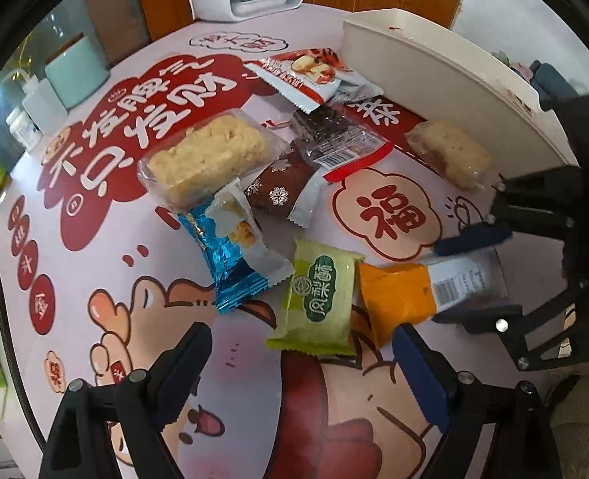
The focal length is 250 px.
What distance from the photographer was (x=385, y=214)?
17.3 cm

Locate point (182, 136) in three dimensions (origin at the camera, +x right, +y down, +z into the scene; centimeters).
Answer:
(-8.7, -8.2, 16.6)

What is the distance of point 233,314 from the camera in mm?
141

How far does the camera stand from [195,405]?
11.6cm

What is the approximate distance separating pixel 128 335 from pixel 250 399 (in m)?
0.094

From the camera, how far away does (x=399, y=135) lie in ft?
0.696

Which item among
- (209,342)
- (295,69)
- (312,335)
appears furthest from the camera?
(295,69)

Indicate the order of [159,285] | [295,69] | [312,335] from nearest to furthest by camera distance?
[312,335] < [159,285] < [295,69]

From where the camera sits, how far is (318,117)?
0.188m

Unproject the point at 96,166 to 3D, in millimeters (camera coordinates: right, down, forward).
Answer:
(-213, -84, 193)

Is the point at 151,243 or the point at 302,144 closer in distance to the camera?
the point at 151,243

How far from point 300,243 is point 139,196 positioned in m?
0.143

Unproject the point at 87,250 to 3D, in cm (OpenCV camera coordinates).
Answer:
(-17.6, 0.5, 15.4)

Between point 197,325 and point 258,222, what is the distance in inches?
3.41

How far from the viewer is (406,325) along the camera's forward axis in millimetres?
99

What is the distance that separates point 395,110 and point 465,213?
0.136 meters

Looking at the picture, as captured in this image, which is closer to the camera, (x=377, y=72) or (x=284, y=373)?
(x=284, y=373)

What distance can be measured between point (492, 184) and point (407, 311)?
194mm

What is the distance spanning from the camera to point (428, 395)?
65 millimetres

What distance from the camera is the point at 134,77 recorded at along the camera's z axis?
0.907 ft

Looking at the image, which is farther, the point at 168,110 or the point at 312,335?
the point at 168,110

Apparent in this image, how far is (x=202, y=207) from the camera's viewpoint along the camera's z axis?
15.2 cm

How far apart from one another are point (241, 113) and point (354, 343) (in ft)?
0.628
